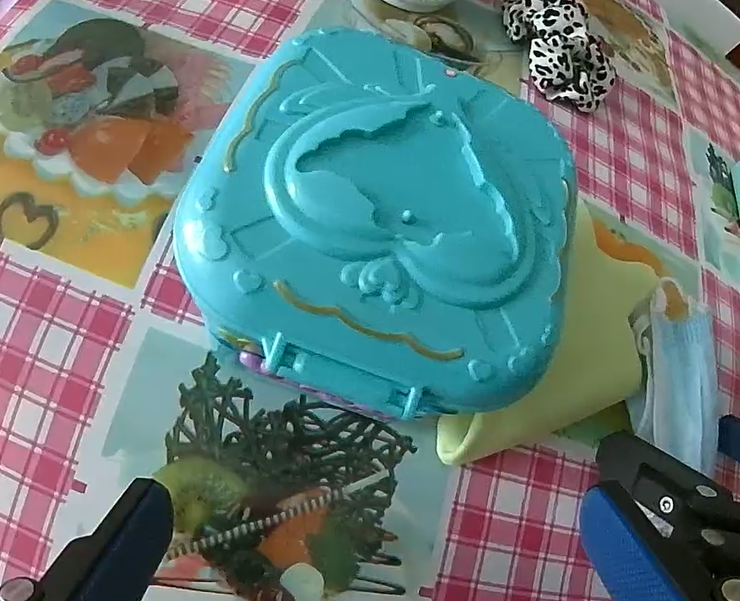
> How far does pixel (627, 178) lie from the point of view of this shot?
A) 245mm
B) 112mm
A) 245mm
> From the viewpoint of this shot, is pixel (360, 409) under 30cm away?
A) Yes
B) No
A) Yes
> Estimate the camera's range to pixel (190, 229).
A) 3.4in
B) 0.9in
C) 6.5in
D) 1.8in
A) 3.4in
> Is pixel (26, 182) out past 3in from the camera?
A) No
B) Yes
B) Yes
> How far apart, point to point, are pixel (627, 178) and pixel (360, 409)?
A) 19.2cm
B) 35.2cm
A) 19.2cm
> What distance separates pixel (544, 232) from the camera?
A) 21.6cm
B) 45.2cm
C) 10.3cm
C) 10.3cm
